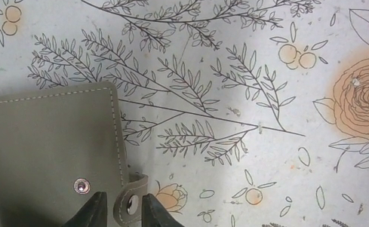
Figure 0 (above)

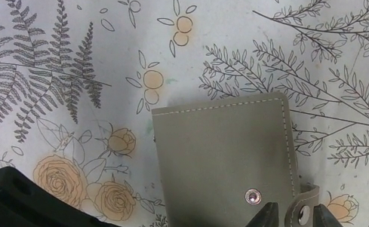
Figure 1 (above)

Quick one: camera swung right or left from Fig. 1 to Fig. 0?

right

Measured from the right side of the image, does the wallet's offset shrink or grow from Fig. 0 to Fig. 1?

shrink

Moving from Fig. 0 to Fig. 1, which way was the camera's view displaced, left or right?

left

